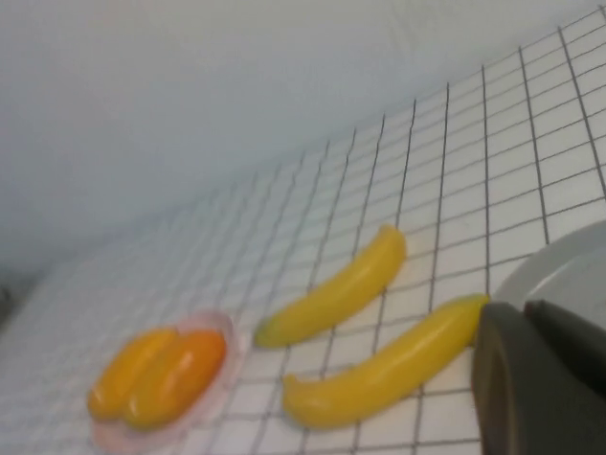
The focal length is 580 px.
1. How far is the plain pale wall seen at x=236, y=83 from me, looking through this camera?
About 813 millimeters
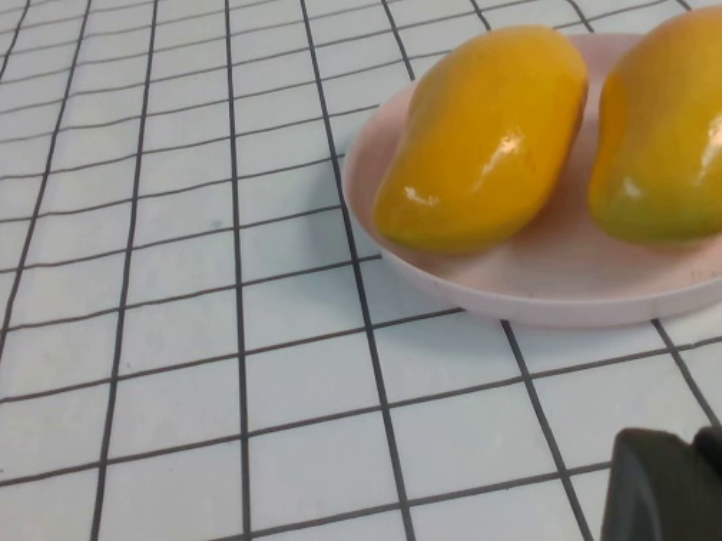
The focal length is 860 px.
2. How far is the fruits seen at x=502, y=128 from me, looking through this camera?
About 305 millimeters
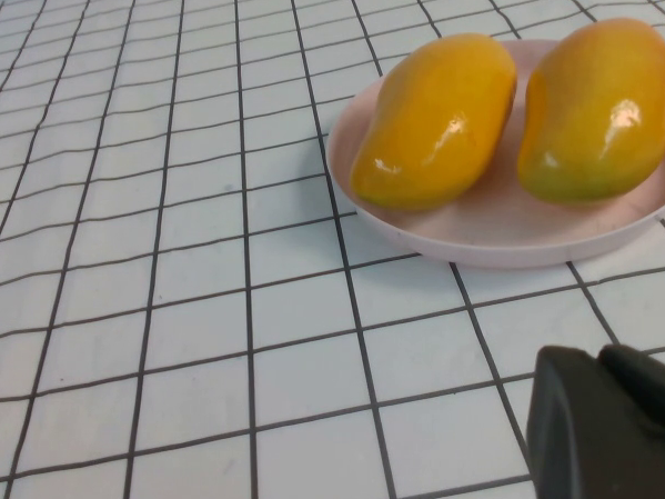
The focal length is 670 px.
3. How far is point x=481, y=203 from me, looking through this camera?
About 330 millimeters
